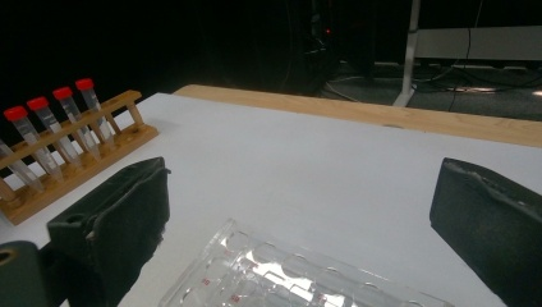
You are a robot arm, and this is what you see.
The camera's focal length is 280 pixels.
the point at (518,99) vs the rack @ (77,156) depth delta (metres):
1.01
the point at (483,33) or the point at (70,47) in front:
point at (70,47)
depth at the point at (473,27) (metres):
1.37
